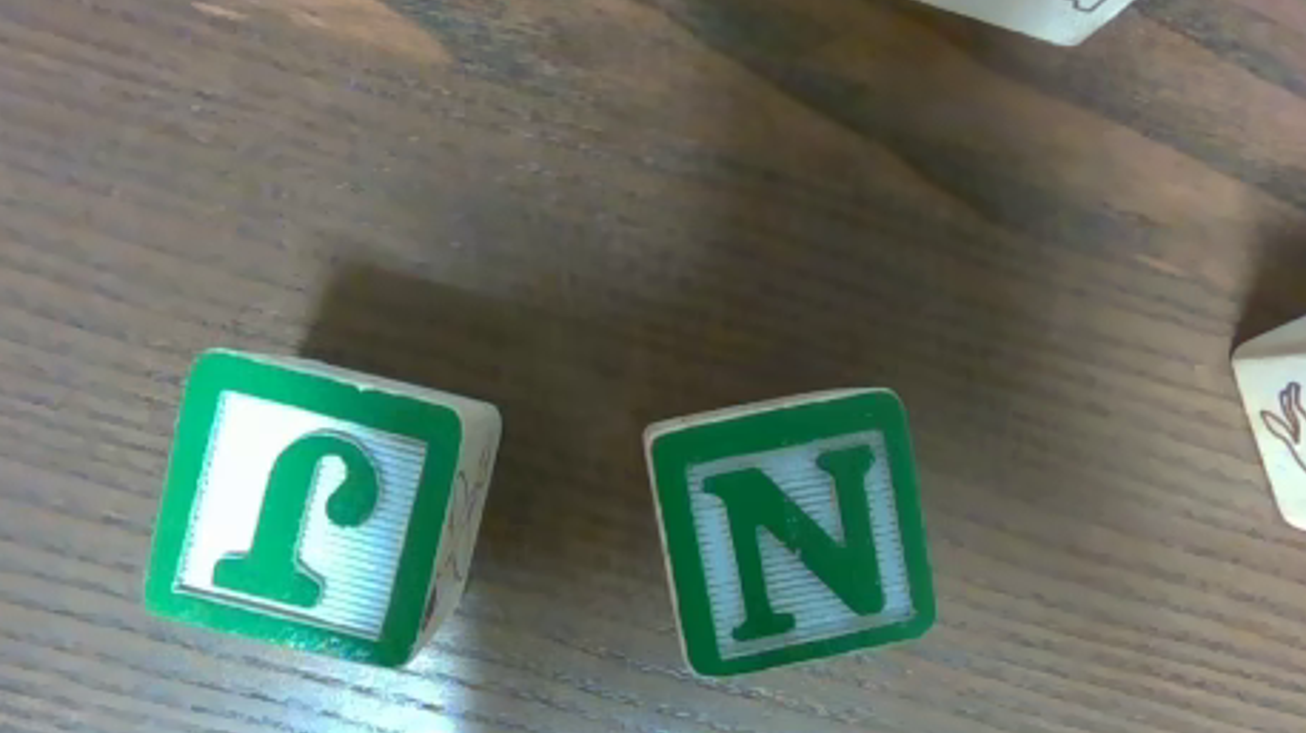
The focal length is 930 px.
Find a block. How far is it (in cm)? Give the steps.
Position in the image: (329, 469)
Opposite edges: (289, 643), (351, 373)
Size in pixels = √((351 - 289)² + (643 - 373)²) = 277 px
Physical size ≈ 3.0 cm
Distance from the camera = focal length × physical size / size in pixels = 930 × 3.0 / 277 = 10.1 cm
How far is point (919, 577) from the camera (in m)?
0.105
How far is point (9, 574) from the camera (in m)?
0.128
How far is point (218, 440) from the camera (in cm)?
9.9
